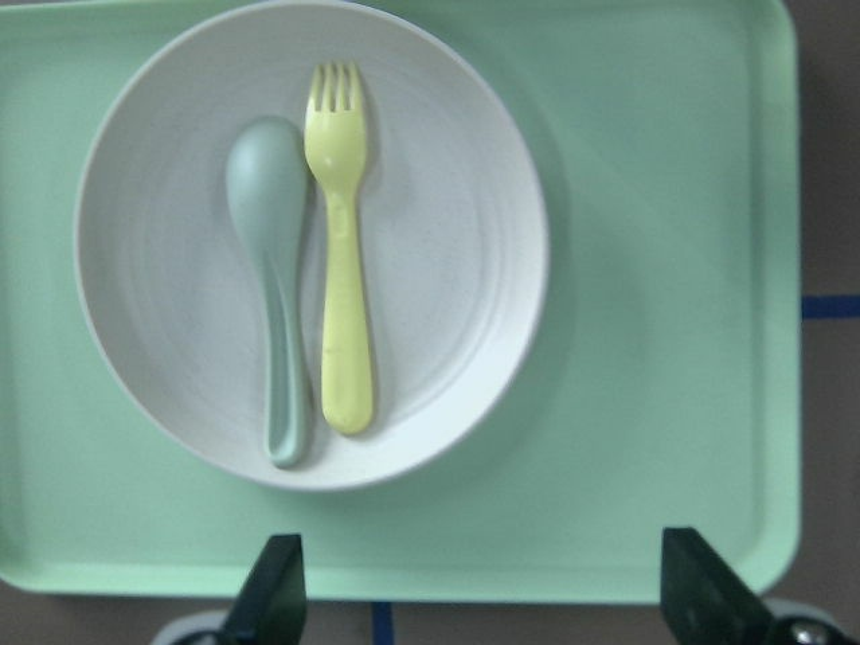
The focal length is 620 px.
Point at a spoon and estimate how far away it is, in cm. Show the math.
Location: (266, 174)
Opposite edges: (266, 117), (266, 453)
Apparent span = 453 - 117 = 336 px
True span ≈ 14.3 cm
Distance = focal length · true span / apparent span = 620 · 14.3 / 336 = 26.4 cm
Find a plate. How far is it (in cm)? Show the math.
Location: (452, 215)
Opposite edges: (75, 245), (547, 245)
Apparent span = 547 - 75 = 472 px
True span ≈ 19.2 cm
Distance = focal length · true span / apparent span = 620 · 19.2 / 472 = 25.2 cm
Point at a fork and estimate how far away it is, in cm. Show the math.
Location: (336, 131)
Opposite edges: (333, 63), (344, 432)
Apparent span = √((344 - 333)² + (432 - 63)²) = 369 px
True span ≈ 15.6 cm
Distance = focal length · true span / apparent span = 620 · 15.6 / 369 = 26.2 cm
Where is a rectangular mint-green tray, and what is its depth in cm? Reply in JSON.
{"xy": [649, 415], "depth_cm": 27.2}
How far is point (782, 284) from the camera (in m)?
0.264
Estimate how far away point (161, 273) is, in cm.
27.3
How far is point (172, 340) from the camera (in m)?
0.274
